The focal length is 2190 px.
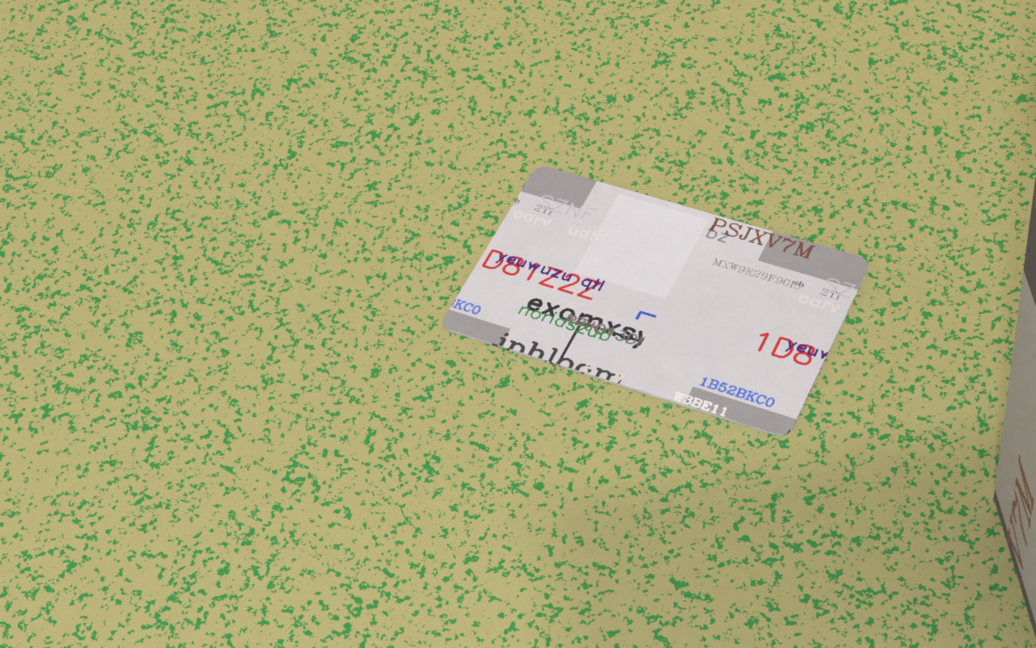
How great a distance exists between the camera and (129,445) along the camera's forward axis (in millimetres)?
496

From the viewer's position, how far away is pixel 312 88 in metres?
0.56

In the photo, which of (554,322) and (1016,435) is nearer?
(1016,435)

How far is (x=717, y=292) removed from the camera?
50.5 cm

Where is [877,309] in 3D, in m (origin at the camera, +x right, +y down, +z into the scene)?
(0.082, -0.003, 0.499)

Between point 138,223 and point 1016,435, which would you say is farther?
point 138,223

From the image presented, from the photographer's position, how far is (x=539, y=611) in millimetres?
458

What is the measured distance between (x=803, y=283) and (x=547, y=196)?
0.07 metres

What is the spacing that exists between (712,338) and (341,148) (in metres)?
0.11

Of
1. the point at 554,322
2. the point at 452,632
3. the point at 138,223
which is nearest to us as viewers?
the point at 452,632

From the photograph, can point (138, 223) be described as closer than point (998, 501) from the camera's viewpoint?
No

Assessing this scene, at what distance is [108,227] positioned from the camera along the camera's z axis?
1.764 feet

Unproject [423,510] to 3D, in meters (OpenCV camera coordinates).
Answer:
(-0.021, 0.041, 0.477)

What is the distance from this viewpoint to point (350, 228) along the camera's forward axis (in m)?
0.53

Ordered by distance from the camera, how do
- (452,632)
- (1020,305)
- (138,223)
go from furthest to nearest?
(138,223) > (452,632) > (1020,305)

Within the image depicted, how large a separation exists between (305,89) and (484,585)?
0.519 feet

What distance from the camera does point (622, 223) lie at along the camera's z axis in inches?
20.51

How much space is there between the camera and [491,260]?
51.8 cm

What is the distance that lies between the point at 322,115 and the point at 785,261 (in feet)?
0.41

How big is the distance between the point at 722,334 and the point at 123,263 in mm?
147

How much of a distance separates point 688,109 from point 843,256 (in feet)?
0.20

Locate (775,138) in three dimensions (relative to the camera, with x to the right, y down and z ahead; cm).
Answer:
(6.3, -4.5, 53.4)

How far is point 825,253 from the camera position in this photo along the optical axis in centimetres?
50.9
